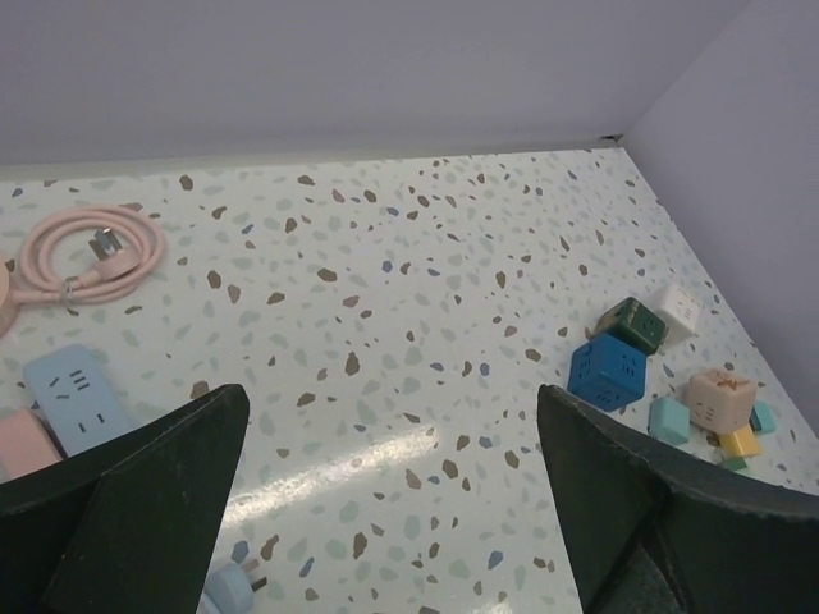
How far back from the lens is the pink power strip (inches)? Leave out the unit.
Answer:
13.7
Determine the left-right offset of the pink power strip from the fingertips. [inches] Leave out the unit. Positive means right.
Answer:
-10.5
